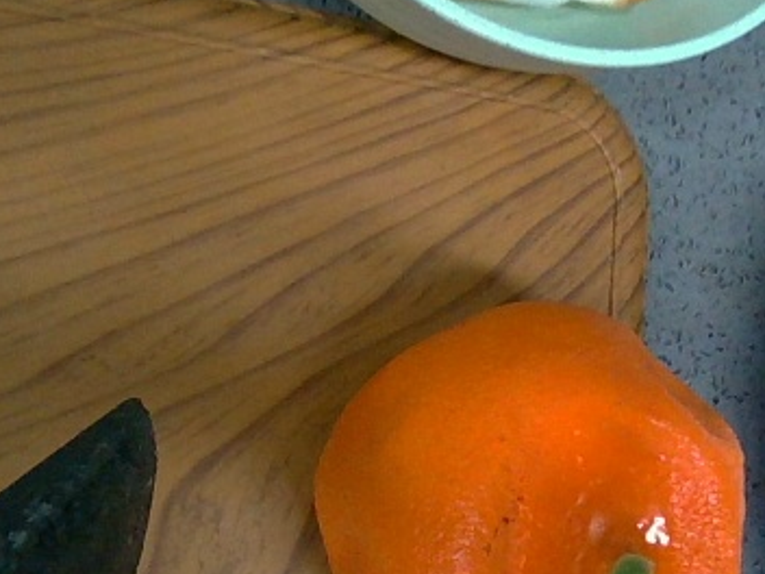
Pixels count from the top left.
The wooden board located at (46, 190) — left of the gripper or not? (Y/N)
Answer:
Y
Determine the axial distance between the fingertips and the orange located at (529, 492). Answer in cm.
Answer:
1.3 centimetres
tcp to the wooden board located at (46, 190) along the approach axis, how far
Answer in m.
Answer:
0.062 metres
